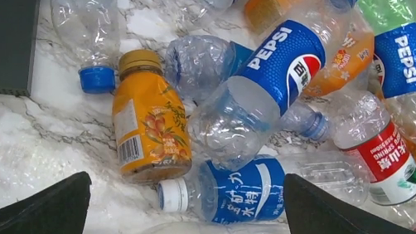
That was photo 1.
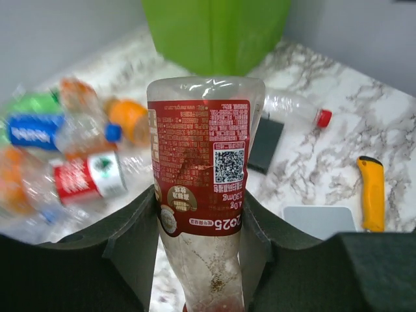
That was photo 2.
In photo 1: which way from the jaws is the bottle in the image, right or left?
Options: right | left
left

